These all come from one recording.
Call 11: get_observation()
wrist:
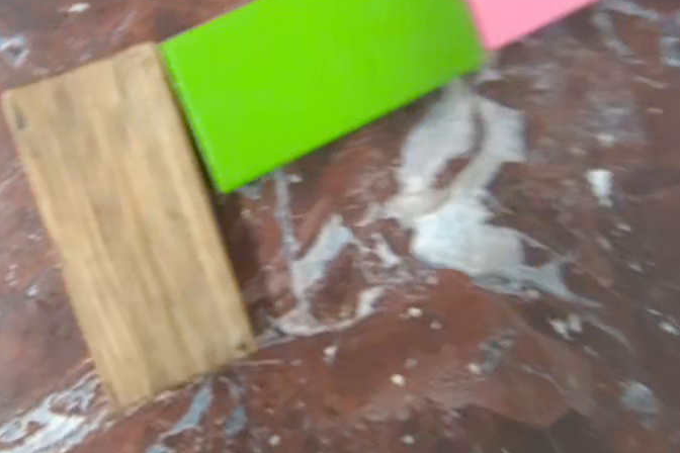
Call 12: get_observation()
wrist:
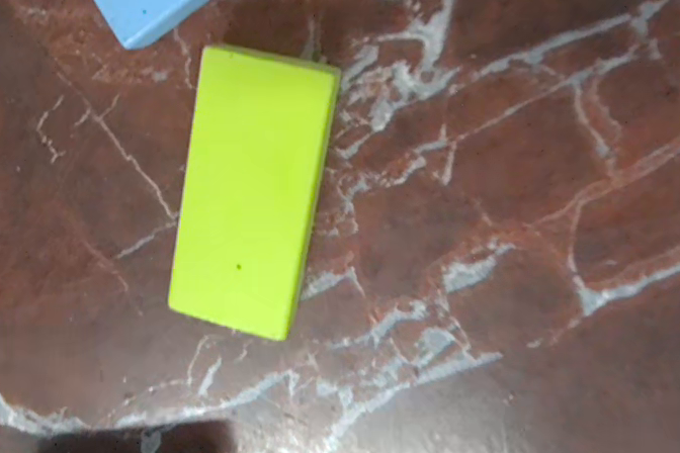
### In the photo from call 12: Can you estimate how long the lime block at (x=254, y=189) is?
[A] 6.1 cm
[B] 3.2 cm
A

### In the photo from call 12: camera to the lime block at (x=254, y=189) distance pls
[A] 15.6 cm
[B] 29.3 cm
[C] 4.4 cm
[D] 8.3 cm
A

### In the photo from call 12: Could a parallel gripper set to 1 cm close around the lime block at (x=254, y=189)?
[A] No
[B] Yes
A

